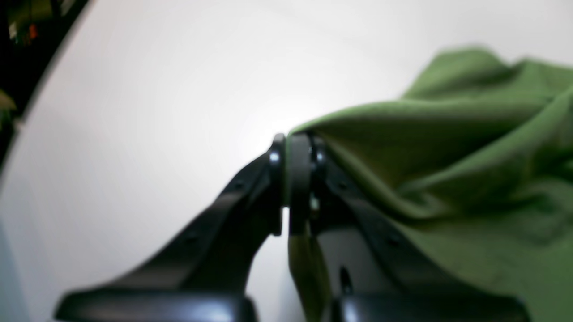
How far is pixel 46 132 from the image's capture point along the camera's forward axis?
0.286 metres

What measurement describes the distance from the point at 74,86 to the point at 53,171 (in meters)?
0.123

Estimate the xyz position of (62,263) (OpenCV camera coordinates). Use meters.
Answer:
(-0.205, 0.090, 0.214)

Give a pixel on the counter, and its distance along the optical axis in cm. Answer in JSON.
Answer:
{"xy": [156, 112], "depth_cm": 28.2}

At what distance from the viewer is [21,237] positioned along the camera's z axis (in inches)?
9.06

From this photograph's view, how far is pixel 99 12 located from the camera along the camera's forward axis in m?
0.370

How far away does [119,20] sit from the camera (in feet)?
1.176

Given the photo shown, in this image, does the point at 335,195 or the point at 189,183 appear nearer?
the point at 335,195

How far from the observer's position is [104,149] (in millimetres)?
267

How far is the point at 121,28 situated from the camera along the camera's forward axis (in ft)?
1.151

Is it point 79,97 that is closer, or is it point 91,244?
point 91,244

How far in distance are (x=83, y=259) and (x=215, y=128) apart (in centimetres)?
16.9

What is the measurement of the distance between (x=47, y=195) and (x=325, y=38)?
0.358 metres

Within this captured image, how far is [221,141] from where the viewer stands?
255 mm

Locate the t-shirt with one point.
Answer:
(447, 147)

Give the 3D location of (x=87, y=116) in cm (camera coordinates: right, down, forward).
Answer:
(-24.6, -5.7, 29.0)

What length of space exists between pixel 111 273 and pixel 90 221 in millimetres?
59

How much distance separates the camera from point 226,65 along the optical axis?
11.92 inches

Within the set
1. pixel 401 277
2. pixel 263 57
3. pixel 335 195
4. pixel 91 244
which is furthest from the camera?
pixel 263 57
